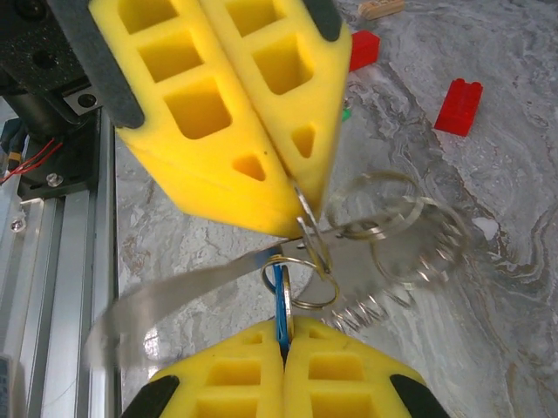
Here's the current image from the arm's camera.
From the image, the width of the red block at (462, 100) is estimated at 3 cm.
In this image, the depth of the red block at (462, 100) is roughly 34 cm.
